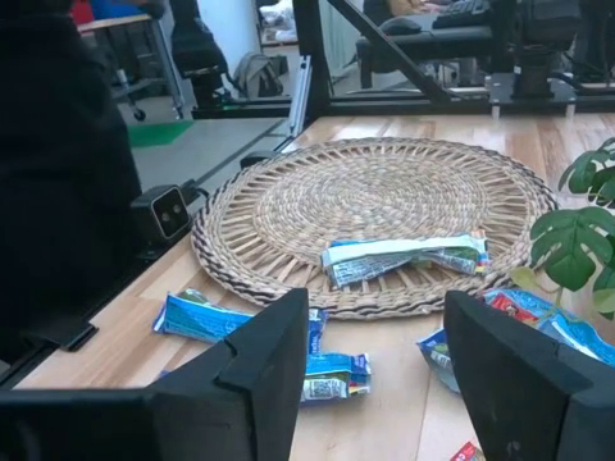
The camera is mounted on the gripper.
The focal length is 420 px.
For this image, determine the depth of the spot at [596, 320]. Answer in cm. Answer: Approximately 26.9 cm.
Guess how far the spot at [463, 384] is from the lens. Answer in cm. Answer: 9.1 cm, roughly.
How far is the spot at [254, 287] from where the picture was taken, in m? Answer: Looks like 0.353 m.
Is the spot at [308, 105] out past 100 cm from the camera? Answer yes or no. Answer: no
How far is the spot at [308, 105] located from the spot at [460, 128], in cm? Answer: Close to 27.7 cm.
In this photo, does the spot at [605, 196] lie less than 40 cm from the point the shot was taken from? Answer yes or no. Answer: yes
